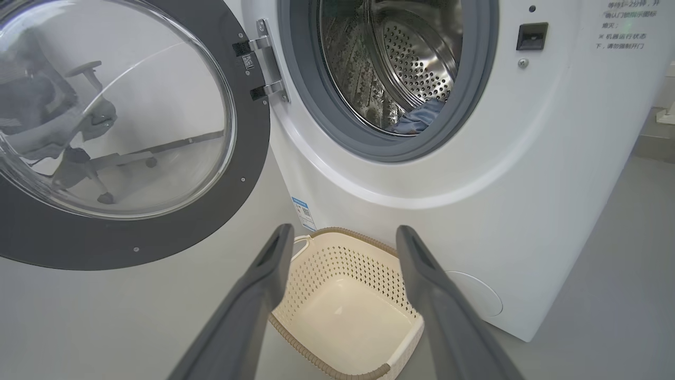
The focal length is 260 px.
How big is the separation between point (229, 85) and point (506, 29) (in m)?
0.397

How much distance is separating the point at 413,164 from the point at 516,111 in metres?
0.151

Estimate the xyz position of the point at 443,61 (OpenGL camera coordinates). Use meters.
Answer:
(0.248, 0.349, -0.595)

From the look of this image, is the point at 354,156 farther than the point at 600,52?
Yes

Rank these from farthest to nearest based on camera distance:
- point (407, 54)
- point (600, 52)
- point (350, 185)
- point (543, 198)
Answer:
point (407, 54) > point (350, 185) > point (543, 198) > point (600, 52)

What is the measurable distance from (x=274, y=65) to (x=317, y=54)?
0.080 meters

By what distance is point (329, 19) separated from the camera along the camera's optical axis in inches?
22.36

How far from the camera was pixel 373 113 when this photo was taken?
62.9 cm

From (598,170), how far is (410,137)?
24.5 centimetres

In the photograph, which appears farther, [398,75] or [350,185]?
[398,75]

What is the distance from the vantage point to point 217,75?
419 mm

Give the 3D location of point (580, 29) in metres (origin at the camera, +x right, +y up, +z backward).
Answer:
(0.186, 0.139, -0.185)

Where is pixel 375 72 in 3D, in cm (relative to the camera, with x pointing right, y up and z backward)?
(10.1, 37.1, -68.9)

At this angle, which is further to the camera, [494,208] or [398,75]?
[398,75]

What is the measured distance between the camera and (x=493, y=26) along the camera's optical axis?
0.234 m

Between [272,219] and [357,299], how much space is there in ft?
1.434

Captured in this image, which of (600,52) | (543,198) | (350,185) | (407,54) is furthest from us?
(407,54)

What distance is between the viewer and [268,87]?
1.553 feet

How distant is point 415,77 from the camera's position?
65.5 centimetres

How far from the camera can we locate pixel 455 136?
0.323m

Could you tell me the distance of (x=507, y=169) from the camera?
28.4cm

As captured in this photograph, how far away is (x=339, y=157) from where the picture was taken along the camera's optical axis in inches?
19.54

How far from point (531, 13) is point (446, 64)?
42.8cm
